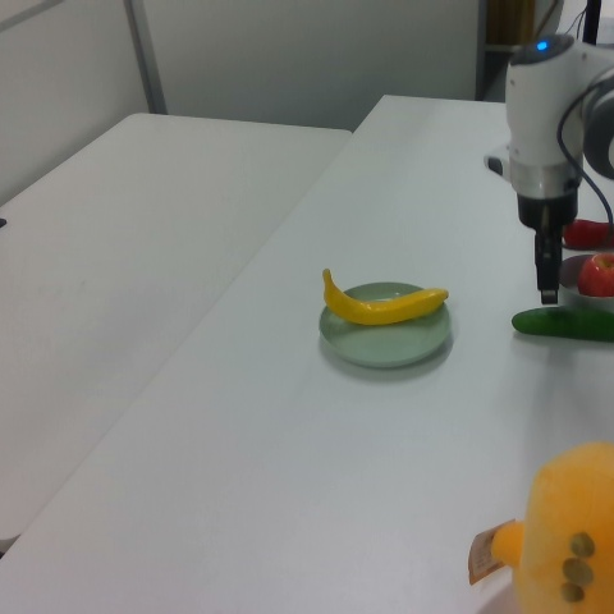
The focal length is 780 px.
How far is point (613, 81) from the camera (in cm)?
84.3
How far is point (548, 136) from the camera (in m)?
0.899
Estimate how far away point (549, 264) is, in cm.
98.8
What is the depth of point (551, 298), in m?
1.046
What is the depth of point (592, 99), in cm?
85.4
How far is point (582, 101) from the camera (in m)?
0.885
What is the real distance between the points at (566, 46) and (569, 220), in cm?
22.6
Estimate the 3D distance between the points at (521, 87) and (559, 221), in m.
0.191
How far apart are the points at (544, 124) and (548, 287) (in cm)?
22.4
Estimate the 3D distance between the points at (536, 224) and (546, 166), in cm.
9.1
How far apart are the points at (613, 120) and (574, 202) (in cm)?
19.0
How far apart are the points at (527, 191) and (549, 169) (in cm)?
4.3
